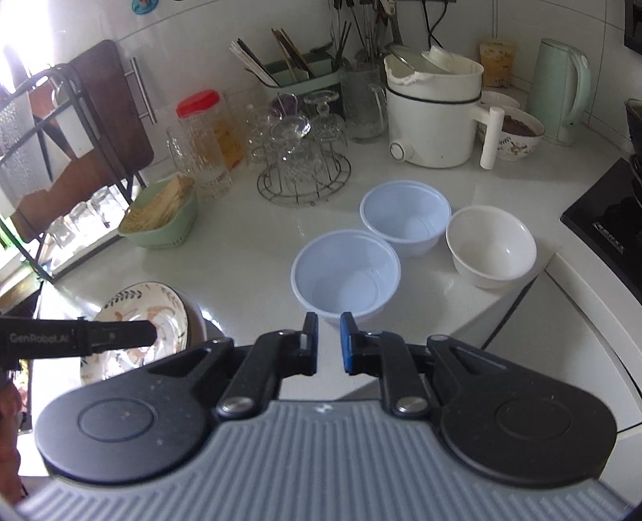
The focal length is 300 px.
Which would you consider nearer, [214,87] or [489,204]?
[489,204]

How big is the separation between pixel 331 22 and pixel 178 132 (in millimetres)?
401

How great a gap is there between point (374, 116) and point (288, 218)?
26.7 centimetres

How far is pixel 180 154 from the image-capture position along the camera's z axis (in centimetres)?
45.8

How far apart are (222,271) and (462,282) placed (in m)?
0.321

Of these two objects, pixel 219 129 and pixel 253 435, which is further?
pixel 219 129

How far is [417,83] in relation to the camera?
1.240ft

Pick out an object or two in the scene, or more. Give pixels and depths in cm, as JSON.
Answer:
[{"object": "white electric pot", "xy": [435, 116], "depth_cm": 40.9}, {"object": "flowered bowl", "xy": [517, 140], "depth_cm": 41.8}, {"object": "white ceramic bowl", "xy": [490, 244], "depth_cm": 36.1}]

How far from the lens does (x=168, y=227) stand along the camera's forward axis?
1.308 ft

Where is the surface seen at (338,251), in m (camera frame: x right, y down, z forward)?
(0.016, 0.007, 0.356)

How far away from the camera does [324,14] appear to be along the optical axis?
1.696ft

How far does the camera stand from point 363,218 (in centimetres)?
36.4

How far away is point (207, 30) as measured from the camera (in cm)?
44.7

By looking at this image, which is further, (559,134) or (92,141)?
(559,134)

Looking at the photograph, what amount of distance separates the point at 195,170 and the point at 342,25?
433mm

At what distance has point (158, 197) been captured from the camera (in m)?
0.423

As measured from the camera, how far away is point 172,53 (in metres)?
0.444

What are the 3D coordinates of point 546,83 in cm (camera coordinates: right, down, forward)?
(49.9, -36.5, 45.4)
